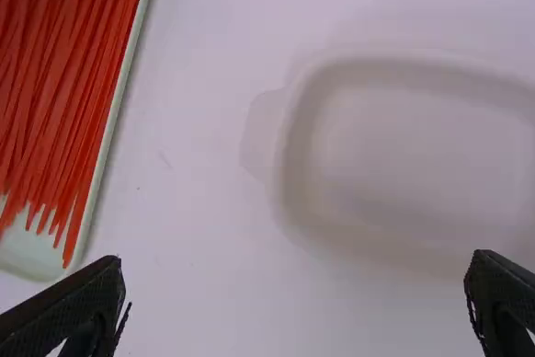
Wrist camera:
From the end effector fingertips to the white dish located at (414, 161) it is 7.4 in.
